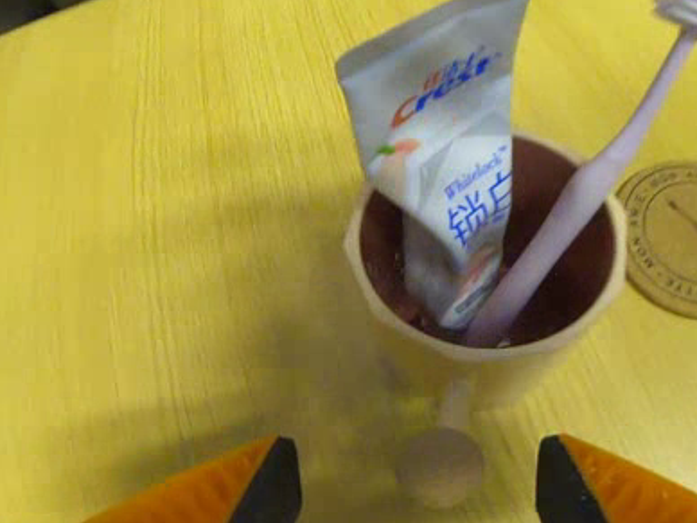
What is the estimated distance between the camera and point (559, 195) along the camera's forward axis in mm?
168

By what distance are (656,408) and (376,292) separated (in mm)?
150

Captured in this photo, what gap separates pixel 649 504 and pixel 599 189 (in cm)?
9.5

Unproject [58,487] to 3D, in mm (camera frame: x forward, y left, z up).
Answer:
(228, 139, -124)

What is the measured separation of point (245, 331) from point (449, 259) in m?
0.131

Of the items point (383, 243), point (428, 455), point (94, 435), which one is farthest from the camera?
point (94, 435)

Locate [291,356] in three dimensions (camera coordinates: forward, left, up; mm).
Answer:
(247, 25, -47)

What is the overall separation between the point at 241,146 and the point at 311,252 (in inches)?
3.30

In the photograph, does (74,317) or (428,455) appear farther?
(74,317)

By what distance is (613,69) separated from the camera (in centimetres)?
29.5

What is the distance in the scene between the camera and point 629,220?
0.823ft

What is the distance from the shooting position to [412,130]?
122 millimetres

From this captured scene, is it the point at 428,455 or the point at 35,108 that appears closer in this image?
the point at 428,455

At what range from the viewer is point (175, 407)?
0.794ft

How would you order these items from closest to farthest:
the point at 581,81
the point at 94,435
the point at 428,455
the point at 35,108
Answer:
the point at 428,455 → the point at 94,435 → the point at 581,81 → the point at 35,108

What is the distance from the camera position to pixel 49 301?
27.3 cm

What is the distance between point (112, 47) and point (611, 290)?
373 millimetres

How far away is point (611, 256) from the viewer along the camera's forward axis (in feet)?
0.485

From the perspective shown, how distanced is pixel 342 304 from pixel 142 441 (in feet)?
0.381

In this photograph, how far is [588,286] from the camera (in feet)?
0.534

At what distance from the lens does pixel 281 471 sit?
14.3cm

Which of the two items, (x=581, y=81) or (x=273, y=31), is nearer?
(x=581, y=81)

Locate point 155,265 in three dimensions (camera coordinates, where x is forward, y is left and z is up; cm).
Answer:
(27.6, 9.6, -0.4)
